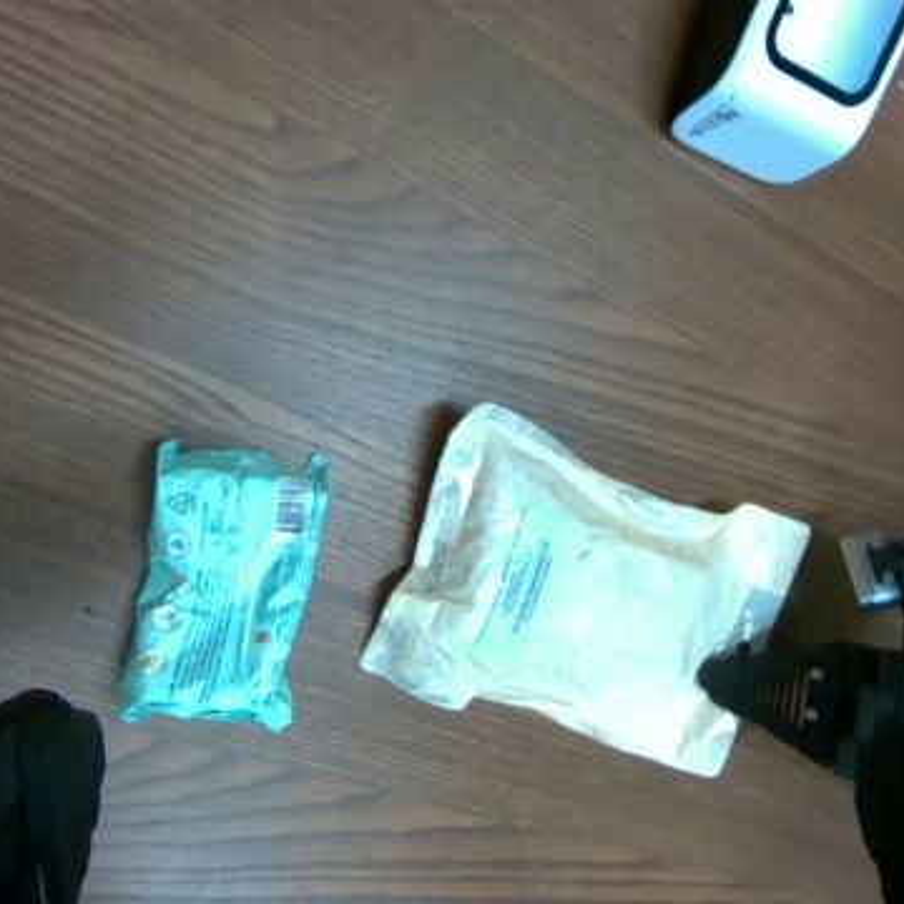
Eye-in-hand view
1. If a scanner swept across the photo starting from its right edge, which would it reach first, the white scanner @ x=792, y=59 or the green packet @ x=234, y=536?
the white scanner
2. If this photo is mirrored horizontally, which side of the green packet @ x=234, y=536 will the white scanner @ x=792, y=59 be on, right or left?
left
3. Sliding a ruler held flat across the picture from its top edge downward, which of the green packet @ x=234, y=536 or the white scanner @ x=792, y=59 does the ruler reach first?
the white scanner
